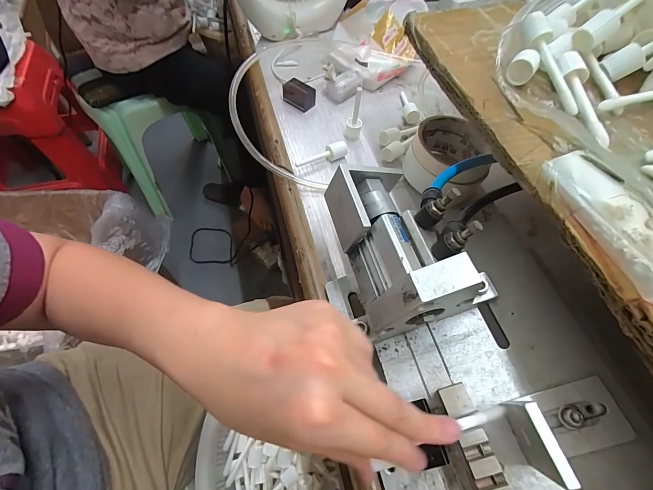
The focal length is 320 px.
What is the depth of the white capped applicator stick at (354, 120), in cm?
37.5
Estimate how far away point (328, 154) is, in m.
0.365
